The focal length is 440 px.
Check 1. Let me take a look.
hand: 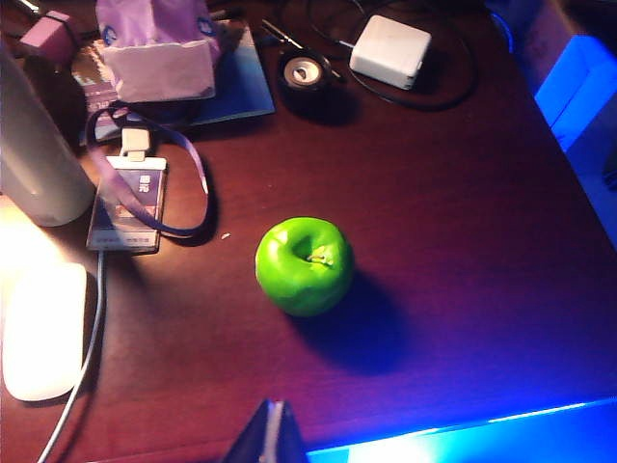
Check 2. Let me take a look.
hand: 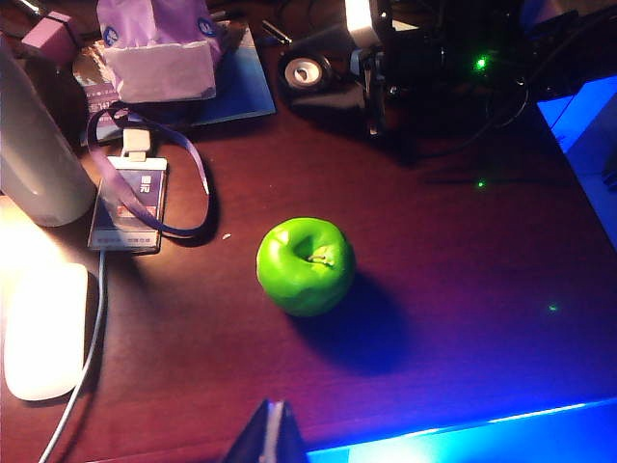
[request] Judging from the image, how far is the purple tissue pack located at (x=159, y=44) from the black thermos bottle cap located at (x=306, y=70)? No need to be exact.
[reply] Close to 6 inches.
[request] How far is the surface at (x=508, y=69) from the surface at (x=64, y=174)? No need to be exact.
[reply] Somewhere around 16 inches.
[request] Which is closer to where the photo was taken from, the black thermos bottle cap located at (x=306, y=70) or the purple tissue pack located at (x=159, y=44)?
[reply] The purple tissue pack is in front.
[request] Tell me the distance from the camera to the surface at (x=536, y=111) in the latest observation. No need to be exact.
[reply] Its depth is about 21 inches.
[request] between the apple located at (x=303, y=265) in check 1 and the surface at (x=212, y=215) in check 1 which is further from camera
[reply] The surface at (x=212, y=215) in check 1.
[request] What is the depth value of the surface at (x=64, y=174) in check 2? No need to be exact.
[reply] Around 15 inches.
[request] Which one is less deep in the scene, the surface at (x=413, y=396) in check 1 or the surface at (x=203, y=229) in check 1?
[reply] The surface at (x=413, y=396) in check 1 is nearer the lens.
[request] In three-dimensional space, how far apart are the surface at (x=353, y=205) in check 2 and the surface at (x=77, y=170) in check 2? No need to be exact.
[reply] It's about 10 inches.
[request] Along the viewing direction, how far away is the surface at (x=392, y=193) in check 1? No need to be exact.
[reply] 18 inches, roughly.
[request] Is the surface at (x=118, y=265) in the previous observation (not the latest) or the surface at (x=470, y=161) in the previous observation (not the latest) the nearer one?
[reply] The closer one is the surface at (x=118, y=265) in the previous observation (not the latest).
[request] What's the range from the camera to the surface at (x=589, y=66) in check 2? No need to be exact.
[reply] Close to 15 inches.
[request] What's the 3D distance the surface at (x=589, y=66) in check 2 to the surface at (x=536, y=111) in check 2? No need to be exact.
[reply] Just about 6 inches.
